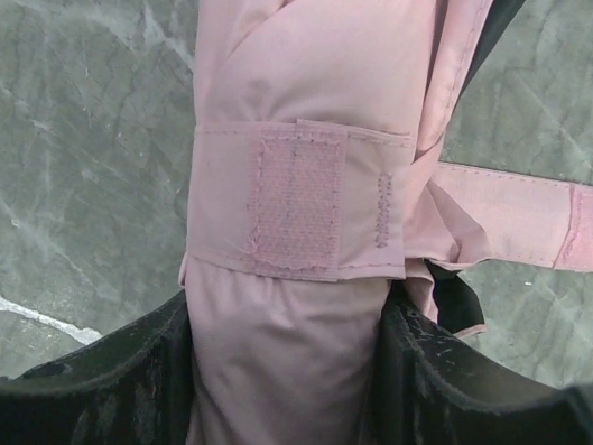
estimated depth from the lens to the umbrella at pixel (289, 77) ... 8.8 centimetres
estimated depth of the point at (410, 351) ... 8.6 centimetres
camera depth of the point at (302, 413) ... 10.0 centimetres
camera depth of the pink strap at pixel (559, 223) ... 15.6 centimetres
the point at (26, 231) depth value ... 14.8 centimetres
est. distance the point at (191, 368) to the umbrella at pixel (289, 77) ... 6.4 centimetres
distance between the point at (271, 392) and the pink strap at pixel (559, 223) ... 11.3 centimetres
